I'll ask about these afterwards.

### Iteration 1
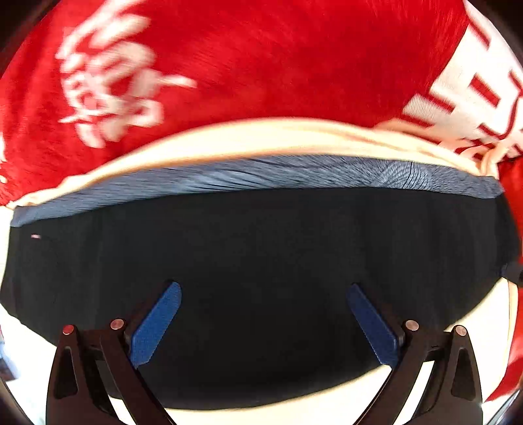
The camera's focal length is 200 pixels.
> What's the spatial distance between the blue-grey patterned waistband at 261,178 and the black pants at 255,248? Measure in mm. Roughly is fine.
60 mm

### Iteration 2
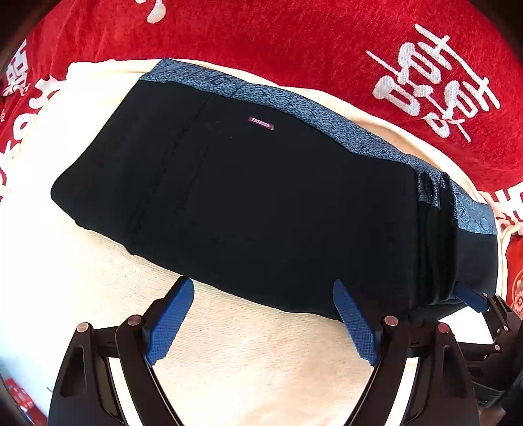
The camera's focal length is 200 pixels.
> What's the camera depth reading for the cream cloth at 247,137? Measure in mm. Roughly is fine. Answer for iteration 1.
190 mm
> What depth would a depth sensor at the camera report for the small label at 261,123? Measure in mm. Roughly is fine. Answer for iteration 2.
156 mm

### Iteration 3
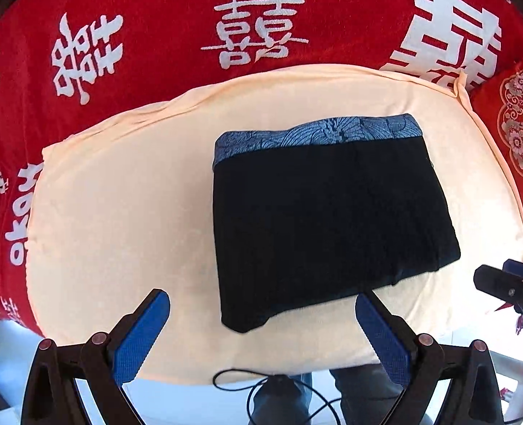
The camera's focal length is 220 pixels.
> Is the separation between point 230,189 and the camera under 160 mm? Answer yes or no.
no
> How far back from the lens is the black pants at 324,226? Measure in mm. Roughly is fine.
204 mm
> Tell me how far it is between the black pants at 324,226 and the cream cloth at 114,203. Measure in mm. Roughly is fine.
318 mm
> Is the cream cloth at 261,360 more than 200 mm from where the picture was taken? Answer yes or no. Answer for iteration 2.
no
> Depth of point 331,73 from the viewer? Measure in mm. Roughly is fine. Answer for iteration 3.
347 mm
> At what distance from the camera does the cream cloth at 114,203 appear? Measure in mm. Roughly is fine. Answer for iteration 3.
309 mm
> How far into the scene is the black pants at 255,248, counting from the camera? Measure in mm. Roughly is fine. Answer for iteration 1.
163 mm
